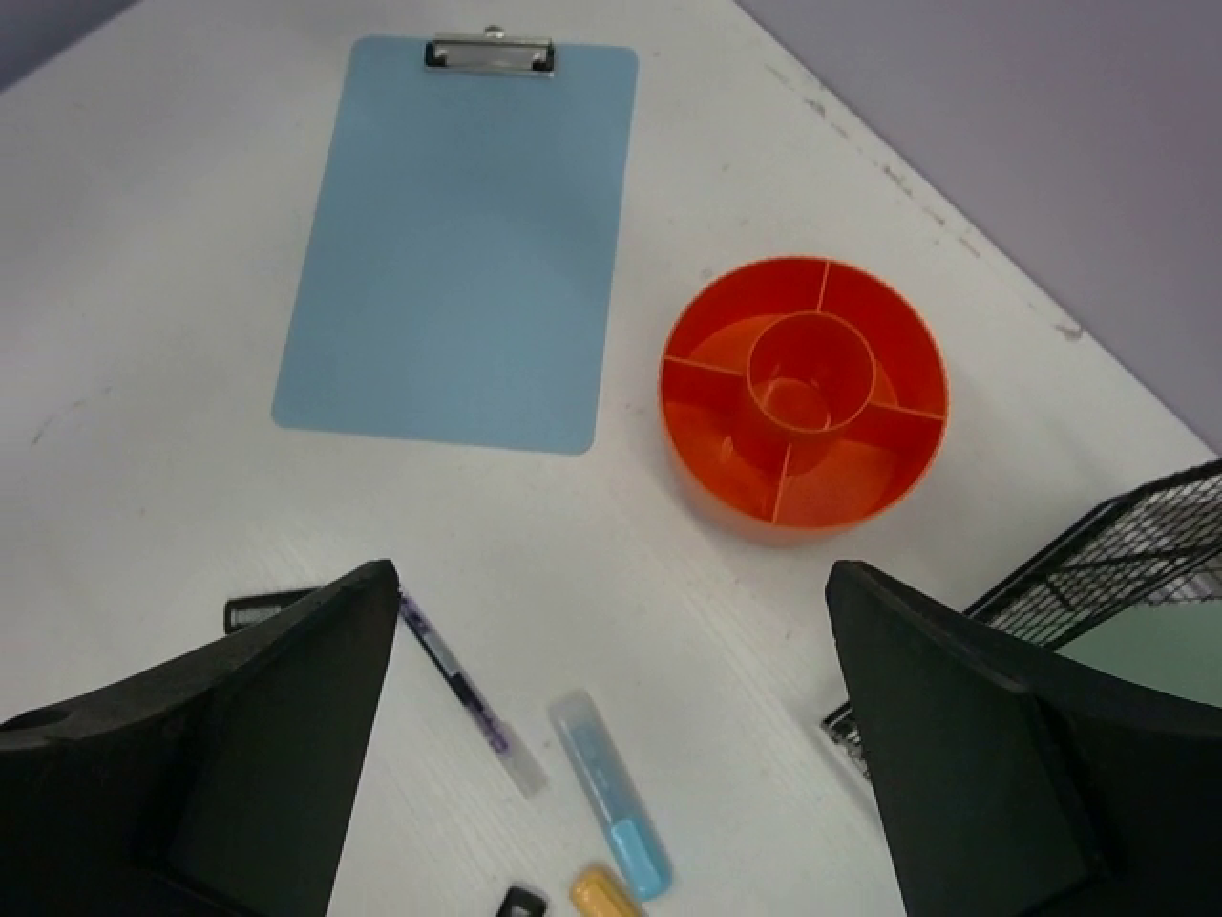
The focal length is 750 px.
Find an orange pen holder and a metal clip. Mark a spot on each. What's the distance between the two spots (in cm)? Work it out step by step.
Orange pen holder: at (804, 377), depth ≈ 44.4 cm
Metal clip: at (489, 52), depth ≈ 55.1 cm
Gap across the image ≈ 32.6 cm
Depth gap = 55.1 - 44.4 = 10.7 cm
Distance = √(gap across the image² + depth gap²) = √(32.6² + 10.7²) = 34.3 cm
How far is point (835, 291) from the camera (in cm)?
40.8
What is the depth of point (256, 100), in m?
0.56
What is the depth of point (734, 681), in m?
0.44
